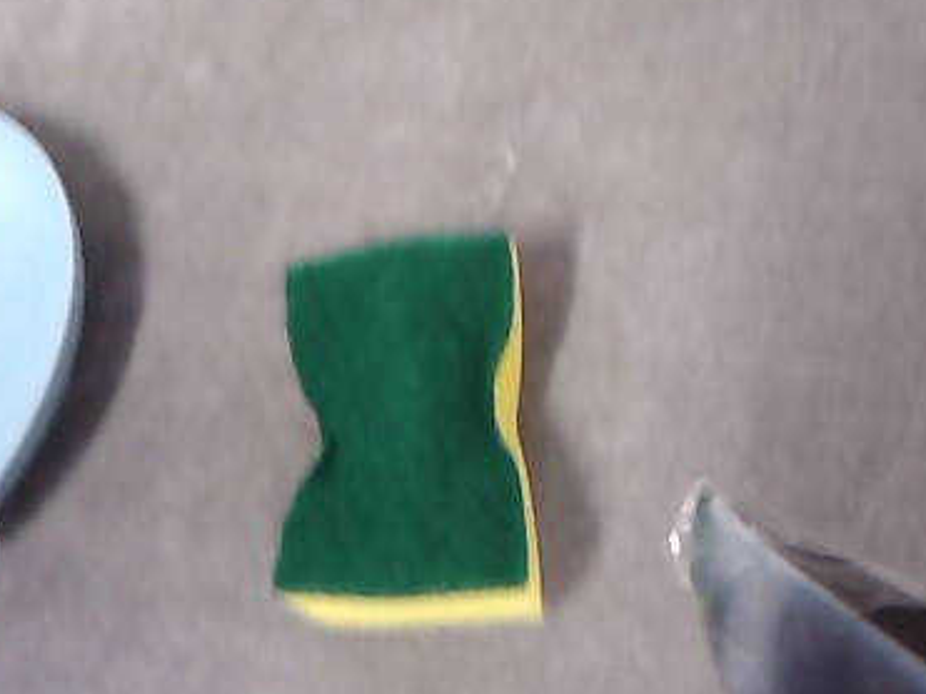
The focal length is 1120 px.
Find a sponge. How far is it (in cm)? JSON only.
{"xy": [410, 525], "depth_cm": 27.9}
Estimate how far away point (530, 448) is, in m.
0.31
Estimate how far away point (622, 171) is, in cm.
33.4
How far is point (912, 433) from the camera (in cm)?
27.6
